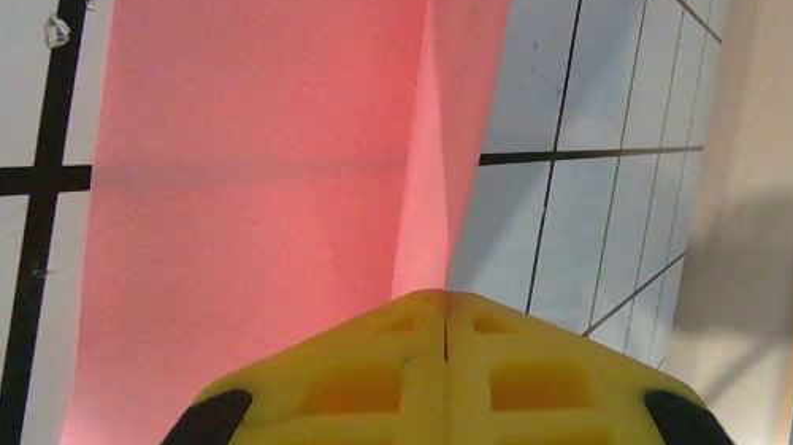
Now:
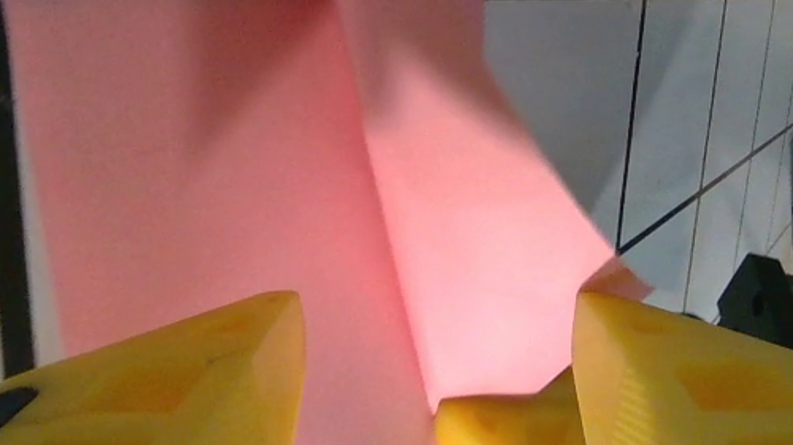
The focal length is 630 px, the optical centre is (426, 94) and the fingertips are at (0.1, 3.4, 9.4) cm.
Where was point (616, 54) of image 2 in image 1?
[526, 208]
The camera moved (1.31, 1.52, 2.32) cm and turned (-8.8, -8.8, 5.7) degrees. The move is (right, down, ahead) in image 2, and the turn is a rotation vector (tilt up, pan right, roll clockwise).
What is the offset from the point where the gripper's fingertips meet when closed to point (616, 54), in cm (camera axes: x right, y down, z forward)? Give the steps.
Match in image 1: (526, 208)
Lens distortion: small
Without the rotation = (526, 208) rotated by (8.8, 8.8, -5.7) degrees = (633, 97)
Shift in y = 97 - 54 = 43 px
Pixels from centre = 97 - 94 = 3 px
Depth = (focal length * move down - pixels from centre * move ahead) / shift = (630 * 1.52 - 3 * 2.32) / 43 = (957.6 - 6.96) / 43 = 950.64 / 43 = 22.1 cm
Right of the camera = (x - centre x) * depth / focal length = (616 - 426) * 22.1 / 630 = 6.7 cm
Down from the camera = (y - centre y) * depth / focal length = (54 - 94) * 22.1 / 630 = -1.4 cm
From the fingertips = (right, down, depth) - fingertips = (6.7, -1.4, 22.1) - (0.1, 3.4, 9.4) = (6.6, -4.8, 12.7) cm
Between the fingers? no
